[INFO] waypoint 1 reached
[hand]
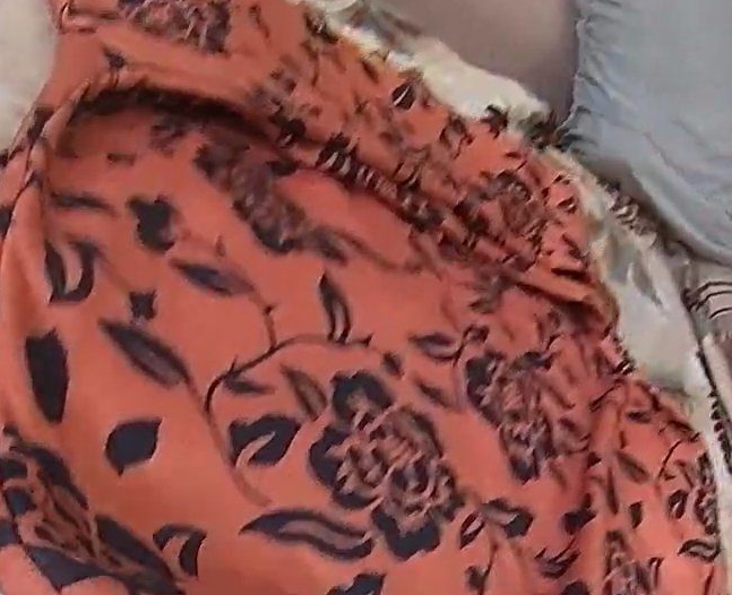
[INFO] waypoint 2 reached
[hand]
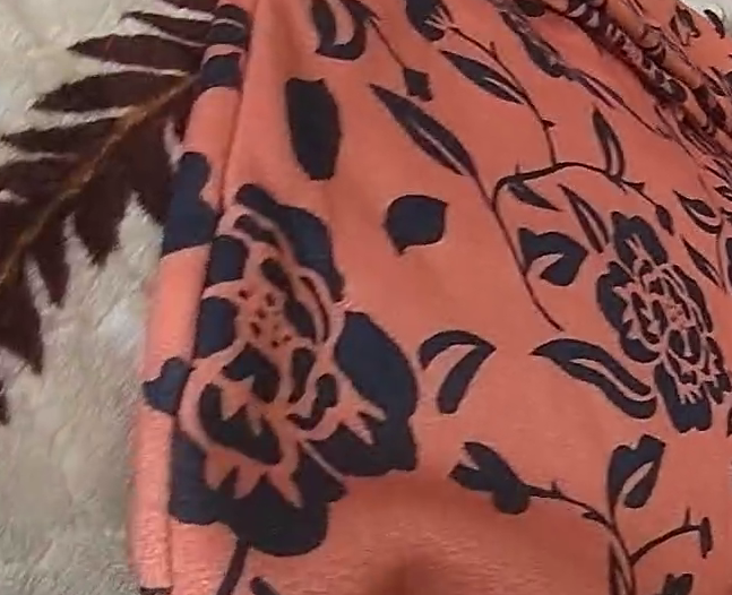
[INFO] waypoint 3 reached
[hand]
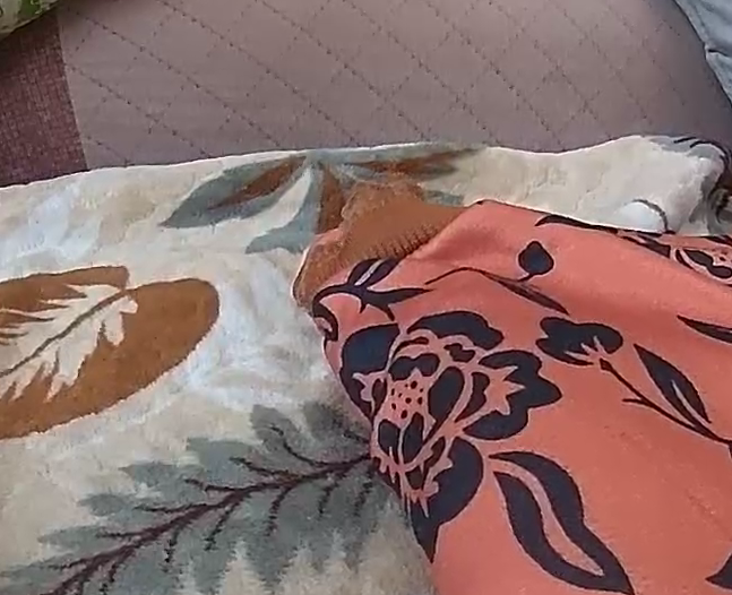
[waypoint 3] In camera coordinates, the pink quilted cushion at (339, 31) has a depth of 41.2 centimeters.
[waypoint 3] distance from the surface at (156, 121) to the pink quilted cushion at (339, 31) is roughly 12.5 centimeters
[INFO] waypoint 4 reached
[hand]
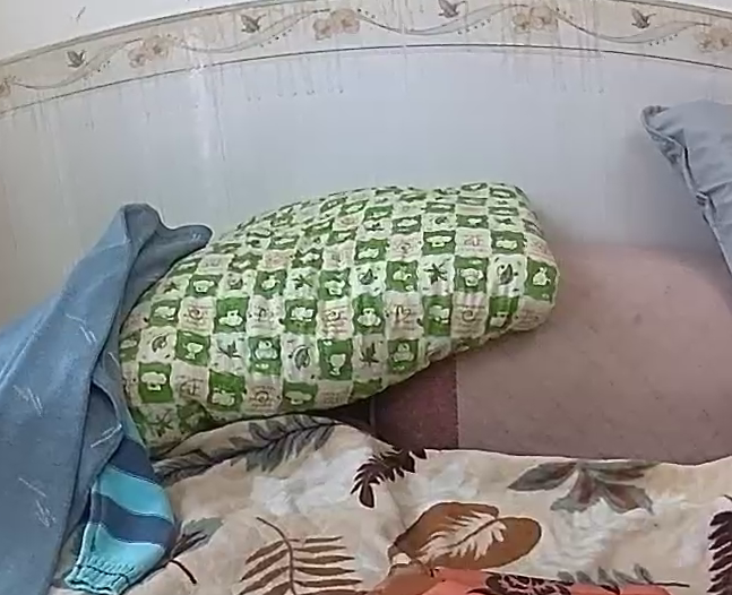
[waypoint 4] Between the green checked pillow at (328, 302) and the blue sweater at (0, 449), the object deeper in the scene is the green checked pillow.
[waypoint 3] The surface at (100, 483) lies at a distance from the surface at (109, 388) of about 4.6 centimeters.
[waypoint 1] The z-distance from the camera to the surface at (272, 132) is 33.2 centimeters.
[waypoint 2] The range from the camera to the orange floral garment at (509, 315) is 16.0 centimeters.
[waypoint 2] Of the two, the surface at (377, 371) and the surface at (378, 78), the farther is the surface at (378, 78).
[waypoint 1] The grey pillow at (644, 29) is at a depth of 72.8 centimeters.
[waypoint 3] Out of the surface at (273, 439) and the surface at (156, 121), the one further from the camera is the surface at (156, 121).
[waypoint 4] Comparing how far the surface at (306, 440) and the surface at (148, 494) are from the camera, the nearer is the surface at (148, 494).
